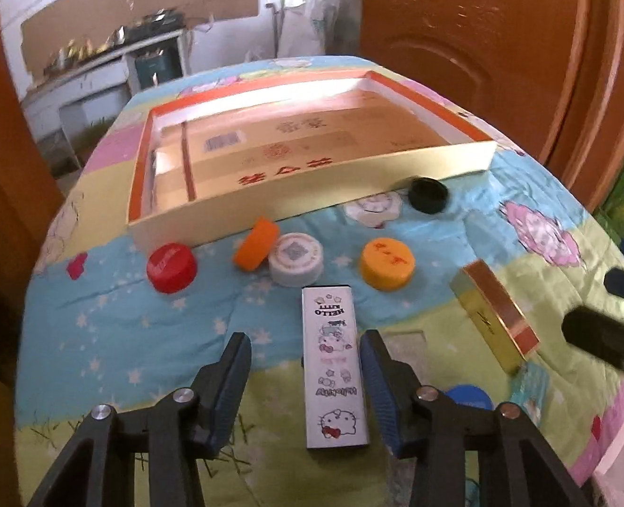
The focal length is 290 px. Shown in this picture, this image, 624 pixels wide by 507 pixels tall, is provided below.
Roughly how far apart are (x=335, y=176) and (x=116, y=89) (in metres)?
1.96

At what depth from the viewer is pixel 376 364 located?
94 millimetres

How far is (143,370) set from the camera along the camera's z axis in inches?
4.60

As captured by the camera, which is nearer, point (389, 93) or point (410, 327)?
point (410, 327)

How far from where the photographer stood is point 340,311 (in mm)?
132

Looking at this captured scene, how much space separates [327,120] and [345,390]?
25.5 centimetres

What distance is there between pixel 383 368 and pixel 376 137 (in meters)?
0.23

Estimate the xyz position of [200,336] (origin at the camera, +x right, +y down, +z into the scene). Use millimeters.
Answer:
(-55, 41, 132)

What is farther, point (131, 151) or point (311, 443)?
point (131, 151)

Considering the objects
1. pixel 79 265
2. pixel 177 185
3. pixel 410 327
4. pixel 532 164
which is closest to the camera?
pixel 410 327

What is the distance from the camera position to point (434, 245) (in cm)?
17.1

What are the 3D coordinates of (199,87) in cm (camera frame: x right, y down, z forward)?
(-20.0, -30.2, 43.1)

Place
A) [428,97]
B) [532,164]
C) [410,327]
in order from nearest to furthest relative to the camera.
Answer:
[410,327]
[532,164]
[428,97]

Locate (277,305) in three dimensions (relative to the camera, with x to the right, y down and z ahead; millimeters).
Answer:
(-17, 27, 146)

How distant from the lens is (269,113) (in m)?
0.29

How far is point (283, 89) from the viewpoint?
1.067 feet

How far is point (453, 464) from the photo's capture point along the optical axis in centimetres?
4.7

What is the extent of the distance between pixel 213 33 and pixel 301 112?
1.87 metres

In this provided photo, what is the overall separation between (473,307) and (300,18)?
1.55 meters

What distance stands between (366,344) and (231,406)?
5.6cm

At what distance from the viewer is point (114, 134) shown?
0.32 m

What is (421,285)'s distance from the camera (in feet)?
0.50

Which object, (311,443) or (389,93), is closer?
(311,443)
